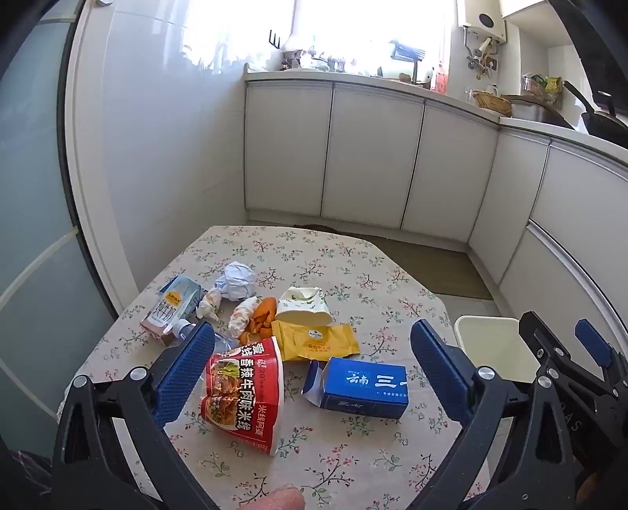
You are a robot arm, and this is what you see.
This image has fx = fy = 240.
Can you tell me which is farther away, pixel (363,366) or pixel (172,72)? pixel (172,72)
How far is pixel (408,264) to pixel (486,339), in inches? 25.1 inches
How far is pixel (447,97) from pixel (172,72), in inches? 40.8 inches
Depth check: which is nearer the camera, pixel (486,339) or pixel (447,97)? pixel (486,339)
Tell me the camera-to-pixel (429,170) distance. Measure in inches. 38.0 inches
